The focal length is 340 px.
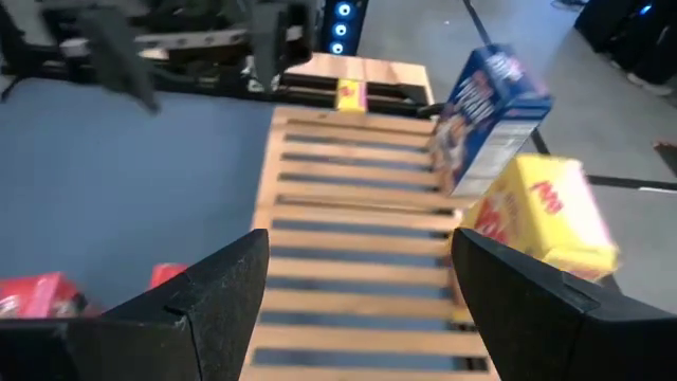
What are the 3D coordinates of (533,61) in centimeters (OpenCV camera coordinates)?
(153.4, -97.5, 264.4)

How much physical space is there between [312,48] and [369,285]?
0.218 m

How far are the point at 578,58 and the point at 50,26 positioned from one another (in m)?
3.461

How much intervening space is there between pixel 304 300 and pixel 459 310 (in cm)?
12.4

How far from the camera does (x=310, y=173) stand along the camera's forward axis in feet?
1.137

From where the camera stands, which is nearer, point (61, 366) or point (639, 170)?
point (61, 366)

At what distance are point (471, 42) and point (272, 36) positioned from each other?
2871 mm

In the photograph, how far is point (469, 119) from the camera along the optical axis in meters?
0.303

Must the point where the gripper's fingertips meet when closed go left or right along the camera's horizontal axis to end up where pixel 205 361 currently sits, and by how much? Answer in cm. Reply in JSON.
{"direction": "left", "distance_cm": 3.6}

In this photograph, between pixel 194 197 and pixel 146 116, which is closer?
pixel 194 197

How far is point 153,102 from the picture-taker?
21.1 cm

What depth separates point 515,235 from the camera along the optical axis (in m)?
0.206

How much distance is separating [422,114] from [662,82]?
3.063 meters

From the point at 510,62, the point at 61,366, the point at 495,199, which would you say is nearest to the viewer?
the point at 61,366

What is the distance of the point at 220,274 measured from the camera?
2.94 inches

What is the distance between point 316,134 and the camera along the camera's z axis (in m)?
0.381

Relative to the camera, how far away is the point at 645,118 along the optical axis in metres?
2.368

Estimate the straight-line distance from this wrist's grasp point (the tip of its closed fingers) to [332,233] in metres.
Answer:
0.201

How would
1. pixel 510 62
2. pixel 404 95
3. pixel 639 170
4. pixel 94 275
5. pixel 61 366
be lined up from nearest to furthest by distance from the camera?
pixel 61 366, pixel 510 62, pixel 94 275, pixel 404 95, pixel 639 170

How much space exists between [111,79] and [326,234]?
20.1 centimetres

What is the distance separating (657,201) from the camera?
188.7 cm

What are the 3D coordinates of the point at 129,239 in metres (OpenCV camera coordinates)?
(-0.275, 0.069, 0.458)

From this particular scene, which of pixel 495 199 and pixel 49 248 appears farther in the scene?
pixel 49 248

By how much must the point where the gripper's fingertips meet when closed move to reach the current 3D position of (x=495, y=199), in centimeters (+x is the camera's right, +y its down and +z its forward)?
(9.9, -1.1, 12.5)

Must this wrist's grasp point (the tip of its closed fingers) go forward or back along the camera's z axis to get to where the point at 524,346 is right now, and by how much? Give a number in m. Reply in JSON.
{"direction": "back", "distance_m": 0.036}

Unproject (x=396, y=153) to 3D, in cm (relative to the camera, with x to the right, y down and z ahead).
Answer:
(6.6, -3.7, 37.4)

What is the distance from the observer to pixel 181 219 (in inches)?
19.14
